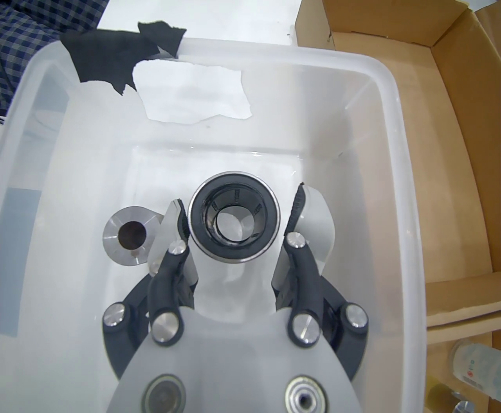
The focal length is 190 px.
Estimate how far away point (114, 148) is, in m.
0.17
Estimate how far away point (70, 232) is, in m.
0.14
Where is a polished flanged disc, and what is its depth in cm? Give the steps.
Pixel: (115, 246)
Edge pixels: (118, 263), (139, 206)
Span in pixels = √((139 - 118)² + (263 - 206)²) = 61 px
True span ≈ 3.7 cm
Depth = focal length × true span / span in pixels = 190 × 3.7 / 61 = 11.5 cm
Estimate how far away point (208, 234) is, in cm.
10.2
